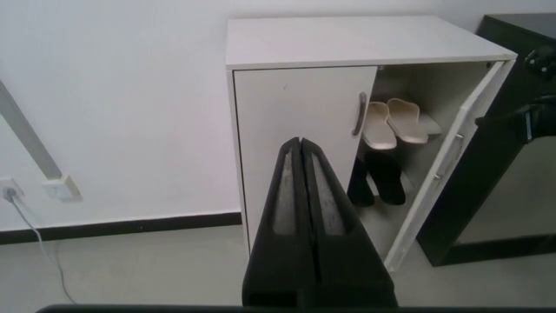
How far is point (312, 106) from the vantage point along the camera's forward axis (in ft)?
1.602

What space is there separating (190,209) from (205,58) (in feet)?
1.831

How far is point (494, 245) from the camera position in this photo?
38.04 inches

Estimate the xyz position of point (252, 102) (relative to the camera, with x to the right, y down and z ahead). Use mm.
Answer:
(-39, -94, 461)

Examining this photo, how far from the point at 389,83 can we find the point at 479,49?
30.9cm

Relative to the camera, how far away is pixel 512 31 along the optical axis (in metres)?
0.623

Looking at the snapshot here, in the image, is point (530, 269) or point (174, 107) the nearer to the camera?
point (174, 107)

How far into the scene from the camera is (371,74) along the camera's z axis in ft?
1.530

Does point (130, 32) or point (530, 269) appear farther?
point (530, 269)

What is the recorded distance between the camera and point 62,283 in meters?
0.932

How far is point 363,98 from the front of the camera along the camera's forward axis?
48.8 centimetres

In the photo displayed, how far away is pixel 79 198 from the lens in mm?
924

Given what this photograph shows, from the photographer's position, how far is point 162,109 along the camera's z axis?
0.753m

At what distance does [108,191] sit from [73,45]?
46.9 centimetres

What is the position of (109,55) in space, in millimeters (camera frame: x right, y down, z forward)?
(-386, -244, 653)

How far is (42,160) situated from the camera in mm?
799

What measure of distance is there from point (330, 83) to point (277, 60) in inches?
3.84

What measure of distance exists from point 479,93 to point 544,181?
445mm

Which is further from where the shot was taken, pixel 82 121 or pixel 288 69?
pixel 82 121

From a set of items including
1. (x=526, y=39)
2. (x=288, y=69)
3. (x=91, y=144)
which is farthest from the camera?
(x=91, y=144)

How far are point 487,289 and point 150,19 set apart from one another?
1286mm

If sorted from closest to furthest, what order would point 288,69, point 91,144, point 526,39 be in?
point 288,69, point 526,39, point 91,144

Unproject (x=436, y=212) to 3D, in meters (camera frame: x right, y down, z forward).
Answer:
(0.519, 0.169, 0.909)
